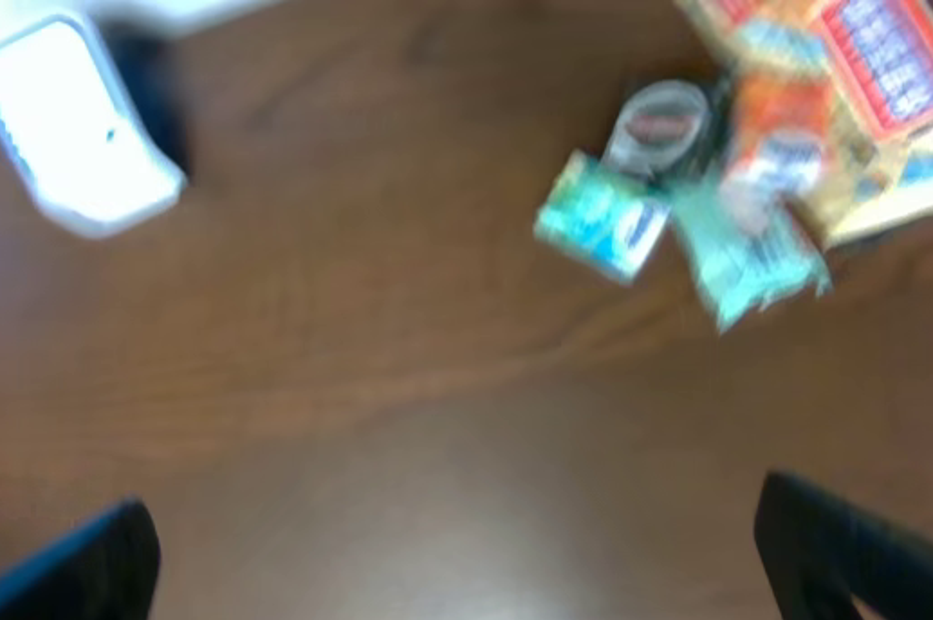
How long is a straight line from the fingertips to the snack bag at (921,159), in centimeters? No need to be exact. 39 centimeters
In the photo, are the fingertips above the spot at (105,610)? yes
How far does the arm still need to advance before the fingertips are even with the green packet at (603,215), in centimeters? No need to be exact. 31 centimeters
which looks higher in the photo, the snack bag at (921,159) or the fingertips the snack bag at (921,159)
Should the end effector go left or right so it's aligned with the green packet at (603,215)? right
